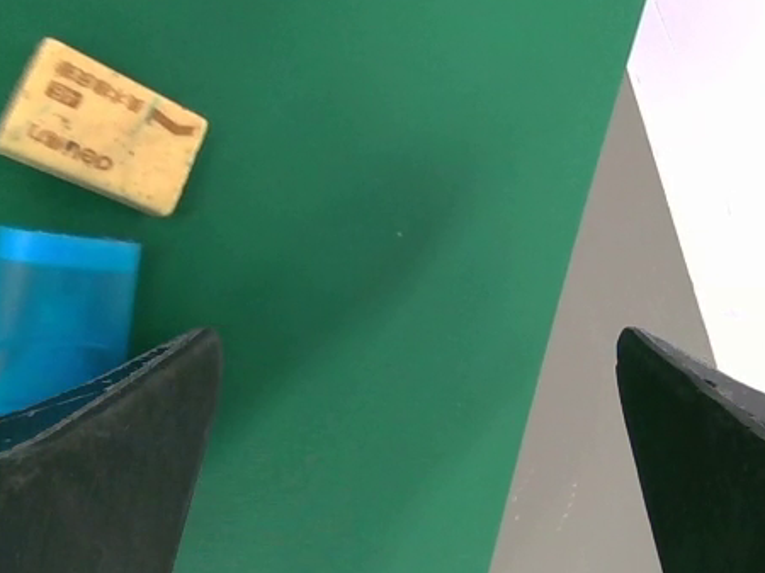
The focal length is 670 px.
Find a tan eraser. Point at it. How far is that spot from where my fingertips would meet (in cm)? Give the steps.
Where the fingertips would meet: at (416, 342), depth ≈ 14.9 cm
Tan eraser: at (80, 123), depth ≈ 12.0 cm
Forward = object depth − fingertip depth = 12.0 − 14.9 = -2.9 cm
Right of the fingertips ≈ -6.1 cm
Down from the fingertips ≈ -4.4 cm
Straight-line distance = √(forward² + right² + down²) = √((-2.9)² + (-6.1)² + (-4.4)²) = 8.1 cm
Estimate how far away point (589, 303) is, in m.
0.364
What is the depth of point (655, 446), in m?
0.125
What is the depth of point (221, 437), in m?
0.156
